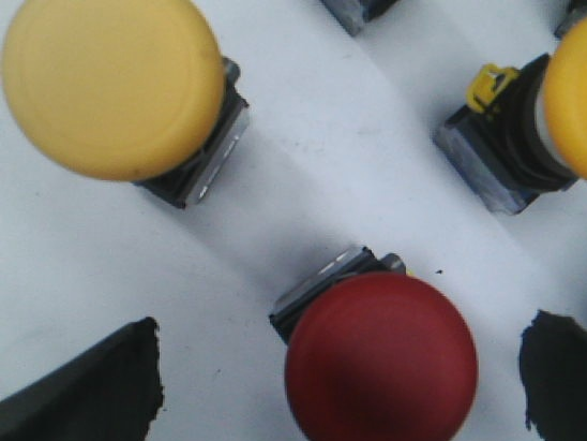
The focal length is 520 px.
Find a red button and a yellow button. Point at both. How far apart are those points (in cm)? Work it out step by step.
Red button: pixel (381, 369), depth: about 10.0 cm
Yellow button: pixel (113, 83), depth: about 9.3 cm
Difference in the image plane: about 7.1 cm
Depth difference = 10.0 - 9.3 = 0.7 cm
Total distance = sqrt(difference in the image plane^2 + depth difference^2) = sqrt(7.1^2 + 0.7^2) = 7.1 cm
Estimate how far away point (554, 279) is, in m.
0.184
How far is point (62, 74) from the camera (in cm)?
9.2
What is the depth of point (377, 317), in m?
0.100
